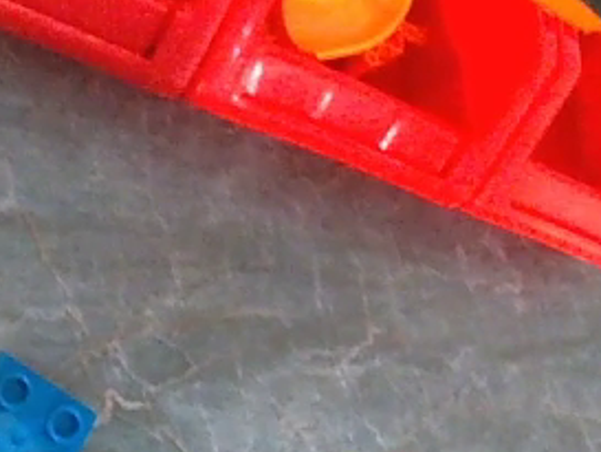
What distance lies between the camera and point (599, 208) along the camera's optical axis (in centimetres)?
35.8

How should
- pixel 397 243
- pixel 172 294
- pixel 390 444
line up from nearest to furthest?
pixel 172 294 < pixel 390 444 < pixel 397 243

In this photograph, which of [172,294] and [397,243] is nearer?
[172,294]

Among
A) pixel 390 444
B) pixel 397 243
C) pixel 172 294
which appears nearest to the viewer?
pixel 172 294

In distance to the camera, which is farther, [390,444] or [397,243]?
[397,243]

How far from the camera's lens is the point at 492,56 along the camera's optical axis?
1.072 feet

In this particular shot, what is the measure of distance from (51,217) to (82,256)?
1.5cm

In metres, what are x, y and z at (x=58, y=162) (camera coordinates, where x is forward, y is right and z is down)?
(0.272, -0.077, -0.020)

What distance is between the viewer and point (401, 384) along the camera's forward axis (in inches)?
12.86

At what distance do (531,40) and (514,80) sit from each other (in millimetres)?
16

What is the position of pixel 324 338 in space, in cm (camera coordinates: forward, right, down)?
(31.3, 0.9, 3.9)

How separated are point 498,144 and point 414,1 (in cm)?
9.0

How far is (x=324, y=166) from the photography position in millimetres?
337

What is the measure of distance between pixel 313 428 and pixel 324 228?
73 millimetres

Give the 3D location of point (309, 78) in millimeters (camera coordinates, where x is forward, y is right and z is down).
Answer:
(283, 3, -49)

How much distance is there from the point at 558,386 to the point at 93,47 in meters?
0.243

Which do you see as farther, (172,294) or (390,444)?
(390,444)

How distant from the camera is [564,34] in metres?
0.315

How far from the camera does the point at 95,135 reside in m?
0.283

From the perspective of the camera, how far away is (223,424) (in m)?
0.280

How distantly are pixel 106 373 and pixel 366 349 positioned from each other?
0.334ft

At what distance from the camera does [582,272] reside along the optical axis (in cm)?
41.2

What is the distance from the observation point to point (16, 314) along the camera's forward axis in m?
0.251
